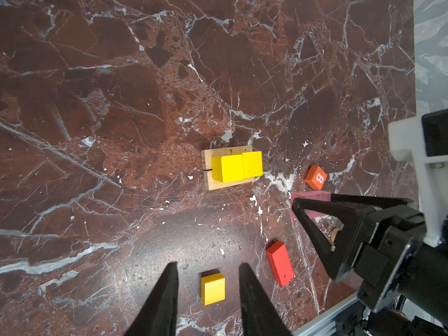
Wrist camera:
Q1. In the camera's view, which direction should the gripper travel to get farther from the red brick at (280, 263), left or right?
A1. Left

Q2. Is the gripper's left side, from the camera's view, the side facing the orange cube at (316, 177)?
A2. No

